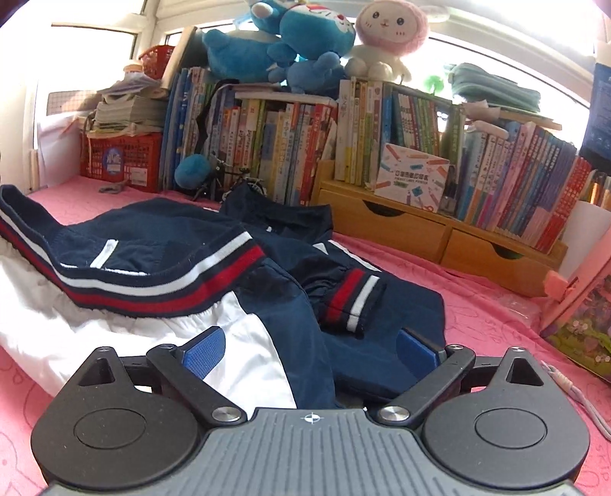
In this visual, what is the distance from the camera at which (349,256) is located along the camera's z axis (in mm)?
376

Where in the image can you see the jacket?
(282, 305)

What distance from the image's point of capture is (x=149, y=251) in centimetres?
27.7

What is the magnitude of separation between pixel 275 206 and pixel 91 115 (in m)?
0.616

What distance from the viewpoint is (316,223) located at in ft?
1.439

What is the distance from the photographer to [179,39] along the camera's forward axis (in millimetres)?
432

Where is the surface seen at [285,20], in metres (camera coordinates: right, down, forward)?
(-0.050, -0.463, 0.399)

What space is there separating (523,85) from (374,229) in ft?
1.540

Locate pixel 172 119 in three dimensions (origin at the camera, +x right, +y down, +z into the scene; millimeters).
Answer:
(-301, -309, 507)

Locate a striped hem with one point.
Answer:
[160,282]

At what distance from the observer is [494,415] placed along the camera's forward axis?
0.048 m

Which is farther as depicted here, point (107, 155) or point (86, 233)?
point (107, 155)

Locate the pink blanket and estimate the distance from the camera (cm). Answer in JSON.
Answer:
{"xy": [477, 305], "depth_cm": 36.9}

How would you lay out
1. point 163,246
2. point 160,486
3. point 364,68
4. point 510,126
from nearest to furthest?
1. point 160,486
2. point 163,246
3. point 510,126
4. point 364,68

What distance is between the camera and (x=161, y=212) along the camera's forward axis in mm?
393

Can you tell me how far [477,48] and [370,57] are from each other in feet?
0.907

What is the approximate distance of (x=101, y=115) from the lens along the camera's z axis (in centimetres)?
49.6

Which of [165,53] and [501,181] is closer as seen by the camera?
[501,181]

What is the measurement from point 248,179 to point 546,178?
58.3 centimetres

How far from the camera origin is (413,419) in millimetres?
55

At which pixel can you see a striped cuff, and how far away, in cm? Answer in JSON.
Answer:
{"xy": [353, 298], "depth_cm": 27.7}
